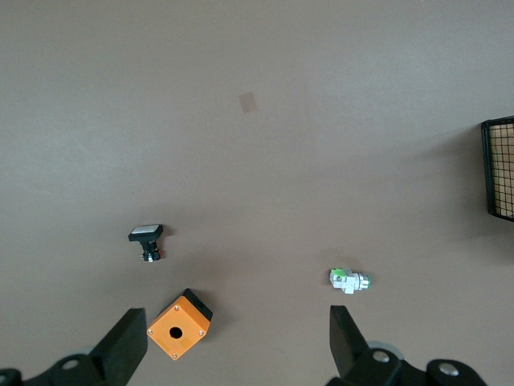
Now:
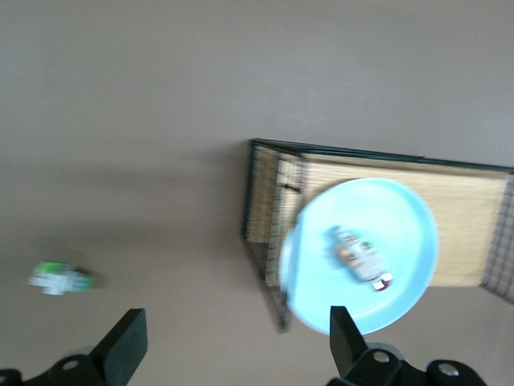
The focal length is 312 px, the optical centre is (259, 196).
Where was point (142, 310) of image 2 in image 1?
on the gripper
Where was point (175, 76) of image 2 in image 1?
[405, 89]
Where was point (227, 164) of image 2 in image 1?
[464, 151]
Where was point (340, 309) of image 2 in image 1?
on the gripper
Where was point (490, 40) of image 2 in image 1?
out of view
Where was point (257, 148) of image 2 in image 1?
[491, 128]
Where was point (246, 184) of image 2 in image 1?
[485, 164]
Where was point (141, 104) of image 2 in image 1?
[381, 121]
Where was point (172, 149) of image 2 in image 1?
[413, 151]
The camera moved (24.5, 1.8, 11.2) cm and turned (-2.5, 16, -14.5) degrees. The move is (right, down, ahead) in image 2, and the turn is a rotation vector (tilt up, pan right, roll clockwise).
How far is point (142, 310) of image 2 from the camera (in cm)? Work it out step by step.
In image 1: it moves with the camera, so can't triangulate
Depth by eye: about 14.5 cm
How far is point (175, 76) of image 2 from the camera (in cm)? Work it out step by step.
In image 1: (405, 89)
Lens distortion: small
Without the rotation = (405, 89) rotated by (2.5, -16, 14.5) degrees = (332, 111)
Parallax in x = 332 - 175 = 157 px
Pixels from centre = 332 - 259 = 73 px
Depth = (focal length * move right - pixels from centre * move ahead) / parallax = (312 * 24.5 - 73 * 11.2) / 157 = (7644 - 817.6) / 157 = 6826.4 / 157 = 43.5 cm
